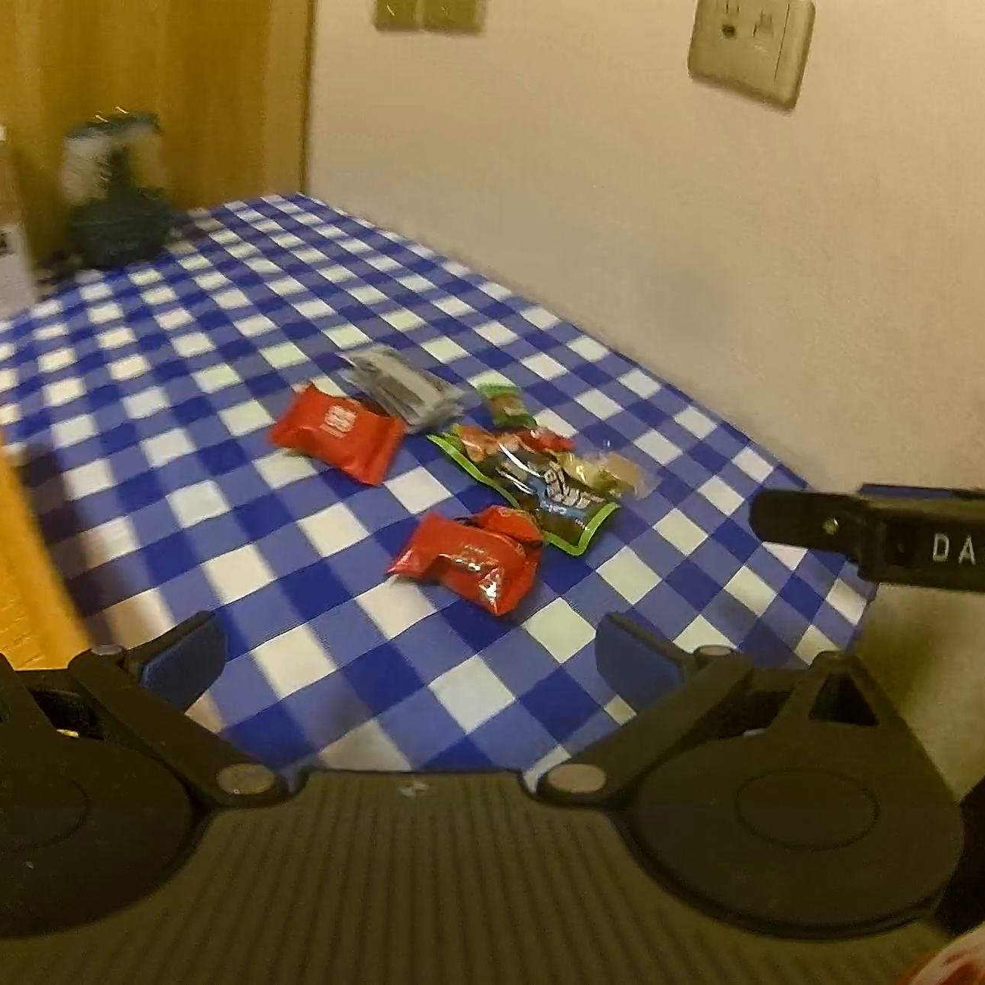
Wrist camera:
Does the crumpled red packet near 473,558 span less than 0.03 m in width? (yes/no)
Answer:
no
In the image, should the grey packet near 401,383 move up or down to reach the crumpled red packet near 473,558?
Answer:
down
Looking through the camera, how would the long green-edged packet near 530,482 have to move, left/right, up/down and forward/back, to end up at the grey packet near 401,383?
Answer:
left: 0.070 m, up: 0.062 m, forward: 0.053 m
